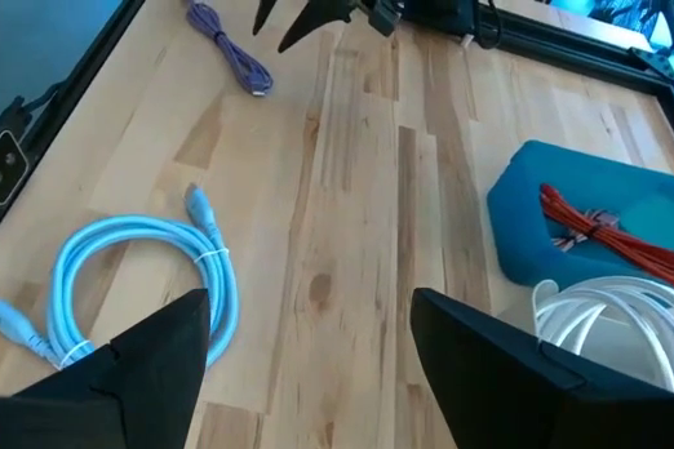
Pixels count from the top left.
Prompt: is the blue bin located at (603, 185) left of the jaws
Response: no

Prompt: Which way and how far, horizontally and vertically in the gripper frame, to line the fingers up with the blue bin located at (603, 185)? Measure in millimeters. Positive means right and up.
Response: (314, -45)

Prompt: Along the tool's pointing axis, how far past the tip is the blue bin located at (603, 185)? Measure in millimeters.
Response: 310

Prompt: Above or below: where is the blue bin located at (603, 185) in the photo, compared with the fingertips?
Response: above

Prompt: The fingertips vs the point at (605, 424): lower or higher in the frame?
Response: higher

